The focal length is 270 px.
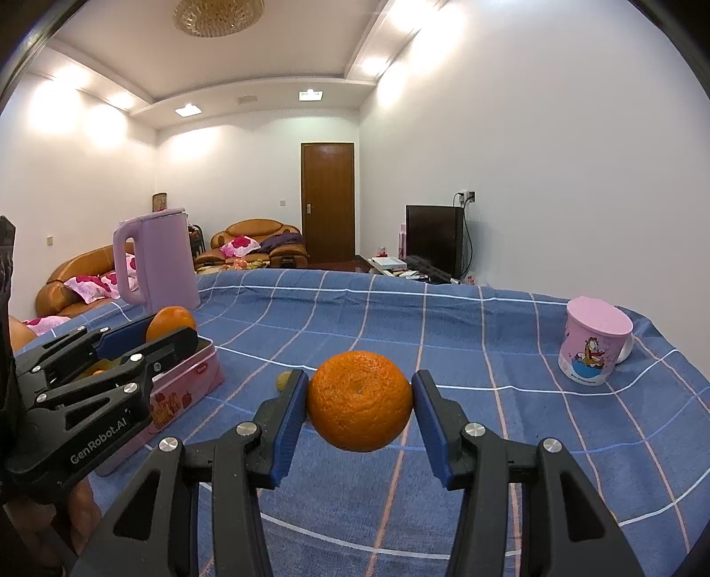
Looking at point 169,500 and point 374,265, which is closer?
point 169,500

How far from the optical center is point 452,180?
167.1cm

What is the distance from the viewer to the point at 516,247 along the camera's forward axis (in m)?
1.20

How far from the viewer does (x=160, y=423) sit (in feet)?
0.62

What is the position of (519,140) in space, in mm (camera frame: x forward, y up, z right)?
(993, 822, 801)

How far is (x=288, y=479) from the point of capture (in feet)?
0.54

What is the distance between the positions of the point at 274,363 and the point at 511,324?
1.082 ft

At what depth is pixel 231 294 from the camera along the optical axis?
0.51 meters

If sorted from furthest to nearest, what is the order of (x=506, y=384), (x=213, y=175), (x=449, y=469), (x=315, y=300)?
(x=213, y=175) → (x=315, y=300) → (x=506, y=384) → (x=449, y=469)

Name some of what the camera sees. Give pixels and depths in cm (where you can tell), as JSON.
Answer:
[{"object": "small yellowish fruit", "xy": [284, 380]}, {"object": "tin", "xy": [186, 391], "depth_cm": 22.6}, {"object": "table", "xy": [488, 320], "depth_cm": 36.4}, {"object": "pink cartoon cup", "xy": [593, 344]}]

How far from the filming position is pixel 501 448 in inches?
2.47

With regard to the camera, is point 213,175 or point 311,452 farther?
point 213,175

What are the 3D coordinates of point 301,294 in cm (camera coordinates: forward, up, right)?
(46.2, 2.0, -9.7)

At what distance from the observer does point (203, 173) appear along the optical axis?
349.9cm

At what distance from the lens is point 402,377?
4.43 inches

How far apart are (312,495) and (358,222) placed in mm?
4506

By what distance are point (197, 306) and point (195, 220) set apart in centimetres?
416.3

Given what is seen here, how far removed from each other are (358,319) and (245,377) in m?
0.19
